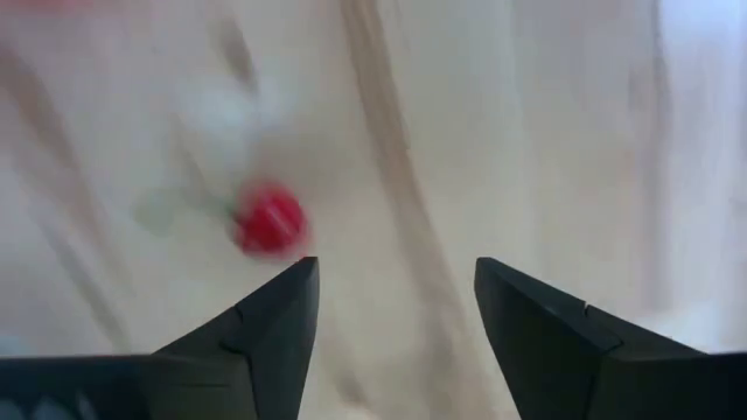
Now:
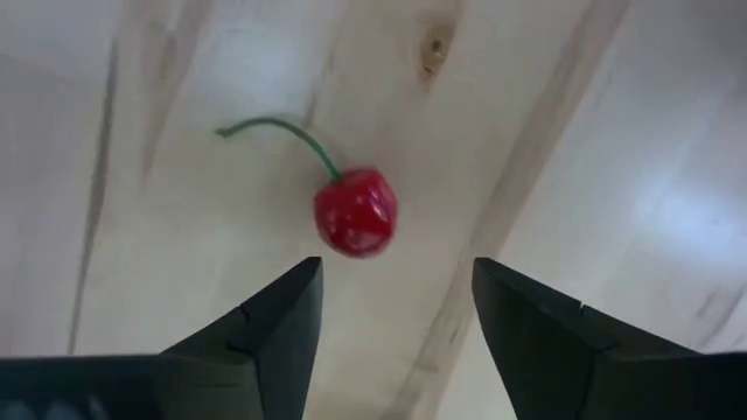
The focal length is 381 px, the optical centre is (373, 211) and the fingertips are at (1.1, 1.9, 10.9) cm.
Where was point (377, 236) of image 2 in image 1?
[293, 235]
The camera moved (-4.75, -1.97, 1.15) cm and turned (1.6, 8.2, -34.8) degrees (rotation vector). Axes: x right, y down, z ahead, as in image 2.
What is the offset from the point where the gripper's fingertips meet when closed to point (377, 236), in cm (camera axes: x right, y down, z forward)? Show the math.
Same point in image 1: (293, 235)
Lens distortion: small
Without the rotation = (293, 235) rotated by (-1.6, -8.2, 34.8) degrees = (235, 178)
Shift in x = 235 - 377 = -142 px
Pixels from centre = 235 - 373 = -138 px
Depth = (focal length · move right - pixels from centre · move ahead) / shift = (381 · (-4.75) - (-138) · 1.15) / (-142) = (-1809.75 - (-158.7)) / (-142) = -1651.05 / (-142) = 11.6 cm
Right of the camera = (x - centre x) · depth / focal length = (377 - 373) · 11.6 / 381 = 0.1 cm
Down from the camera = (y - centre y) · depth / focal length = (236 - 211) · 11.6 / 381 = 0.8 cm
From the fingertips = (right, down, depth) - fingertips = (0.1, 0.8, 11.6) - (1.1, 1.9, 10.9) = (-1.0, -1.1, 0.7) cm
If I closed now, would that point be between the fingertips? maybe
